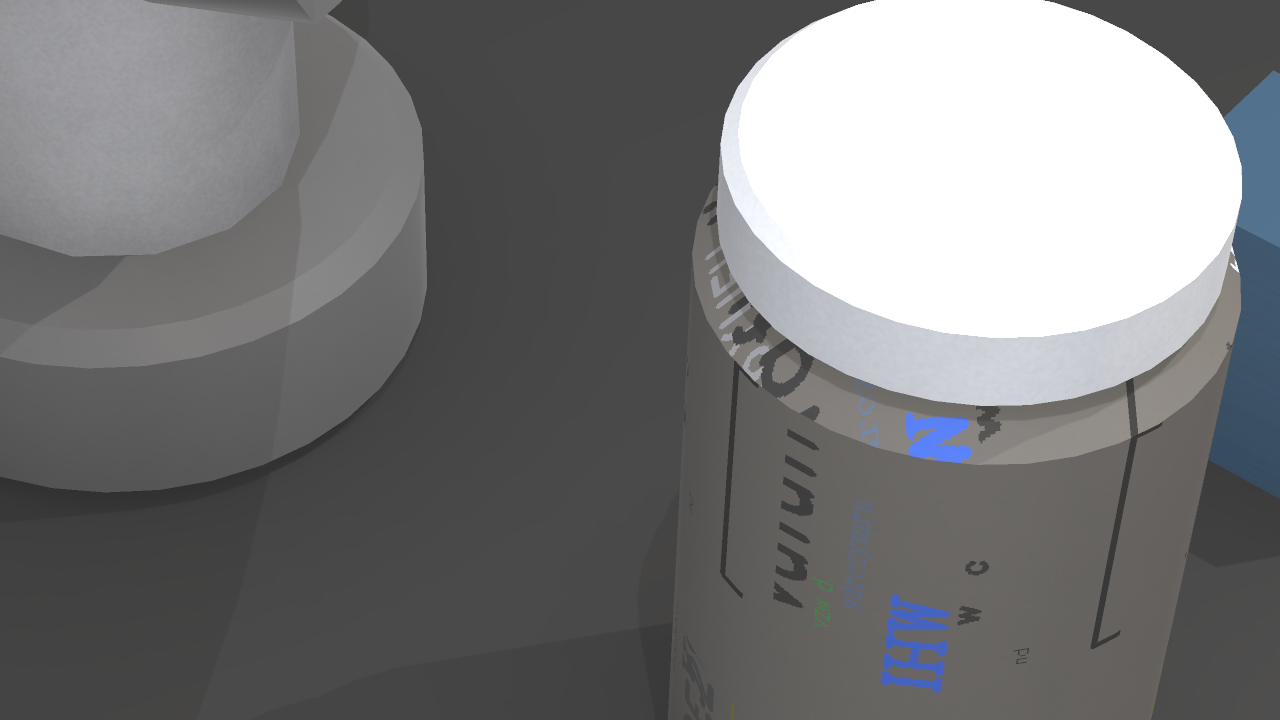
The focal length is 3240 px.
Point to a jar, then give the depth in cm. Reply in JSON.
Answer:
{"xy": [950, 370], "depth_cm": 36.9}

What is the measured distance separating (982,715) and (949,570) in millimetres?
28

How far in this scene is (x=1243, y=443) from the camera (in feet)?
1.667

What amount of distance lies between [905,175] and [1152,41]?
221mm

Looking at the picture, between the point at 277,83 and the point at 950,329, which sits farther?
the point at 277,83

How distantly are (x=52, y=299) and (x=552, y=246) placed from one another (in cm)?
9.7

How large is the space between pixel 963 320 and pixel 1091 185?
0.028 metres

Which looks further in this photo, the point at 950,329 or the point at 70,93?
the point at 70,93

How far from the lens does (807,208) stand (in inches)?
14.81

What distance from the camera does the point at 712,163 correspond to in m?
0.563

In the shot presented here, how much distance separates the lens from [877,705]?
1.340 feet

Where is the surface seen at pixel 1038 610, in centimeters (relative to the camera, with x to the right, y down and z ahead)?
(4.9, 3.1, 39.6)

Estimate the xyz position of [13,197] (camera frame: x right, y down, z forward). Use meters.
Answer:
(-0.094, -0.024, 0.487)

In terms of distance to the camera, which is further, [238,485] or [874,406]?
[238,485]

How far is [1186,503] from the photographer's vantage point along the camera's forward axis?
40.3 cm

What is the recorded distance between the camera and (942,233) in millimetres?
374

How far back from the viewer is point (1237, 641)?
0.489m

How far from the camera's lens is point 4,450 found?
1.626 ft
